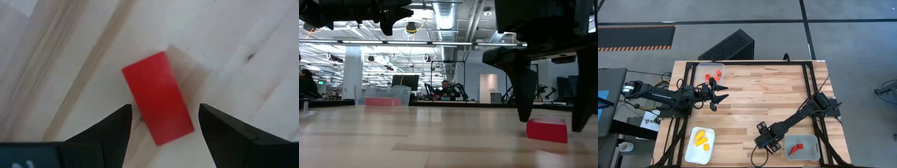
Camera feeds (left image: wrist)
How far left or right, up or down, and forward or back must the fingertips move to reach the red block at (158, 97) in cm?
0.6 to the left, 1.4 up, 0.7 back
